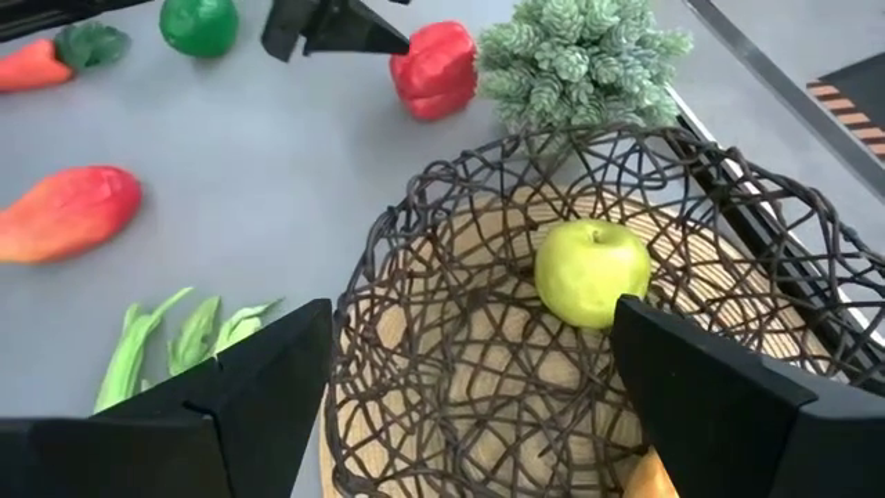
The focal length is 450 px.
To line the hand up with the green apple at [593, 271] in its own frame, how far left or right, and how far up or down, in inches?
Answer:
Right 3.3 in, then down 2.3 in.
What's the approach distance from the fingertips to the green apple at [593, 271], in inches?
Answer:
6.3 in.
